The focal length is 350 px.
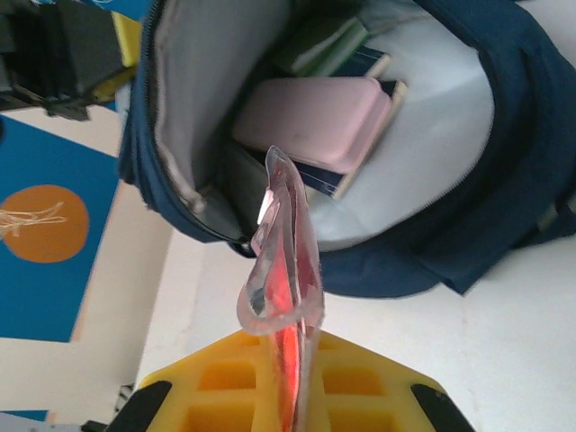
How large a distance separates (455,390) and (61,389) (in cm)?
75.1

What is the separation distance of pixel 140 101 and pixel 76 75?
57 mm

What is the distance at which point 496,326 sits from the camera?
0.245 metres

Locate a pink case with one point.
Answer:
(310, 121)

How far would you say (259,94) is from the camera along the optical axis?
1.332ft

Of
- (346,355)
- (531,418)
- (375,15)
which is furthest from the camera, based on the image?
(375,15)

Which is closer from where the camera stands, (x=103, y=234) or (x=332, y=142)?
(x=332, y=142)

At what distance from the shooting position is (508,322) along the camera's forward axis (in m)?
0.240

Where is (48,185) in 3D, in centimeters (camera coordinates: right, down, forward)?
(-49.6, -6.3, 73.0)

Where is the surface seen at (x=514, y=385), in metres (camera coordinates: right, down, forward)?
(0.148, 0.110, 0.227)

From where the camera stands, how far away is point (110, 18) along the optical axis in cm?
23.4

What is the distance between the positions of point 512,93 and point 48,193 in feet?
2.677

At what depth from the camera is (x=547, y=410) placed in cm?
21.1

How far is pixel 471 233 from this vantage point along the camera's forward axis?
244 millimetres

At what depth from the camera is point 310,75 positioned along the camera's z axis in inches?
14.49

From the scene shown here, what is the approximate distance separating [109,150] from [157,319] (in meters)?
0.406

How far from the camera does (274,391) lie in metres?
0.061

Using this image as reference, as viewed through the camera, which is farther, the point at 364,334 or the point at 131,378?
the point at 131,378
